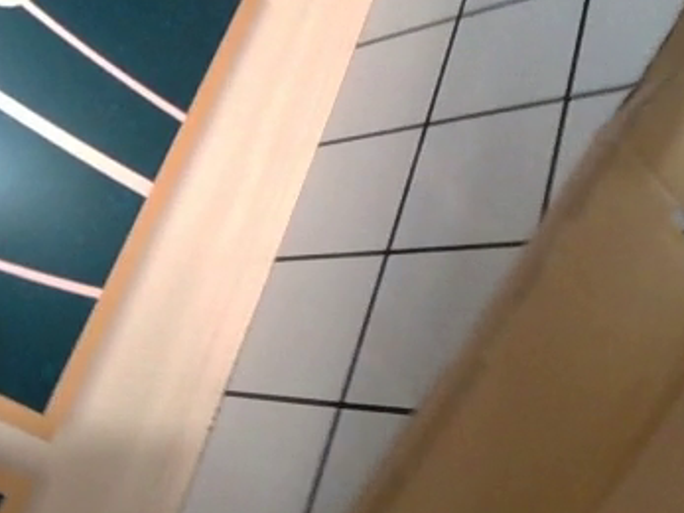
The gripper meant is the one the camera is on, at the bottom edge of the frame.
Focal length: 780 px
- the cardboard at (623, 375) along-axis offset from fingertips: 15 cm.
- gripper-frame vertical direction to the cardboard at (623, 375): Down.
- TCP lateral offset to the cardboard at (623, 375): Right by 10 cm.
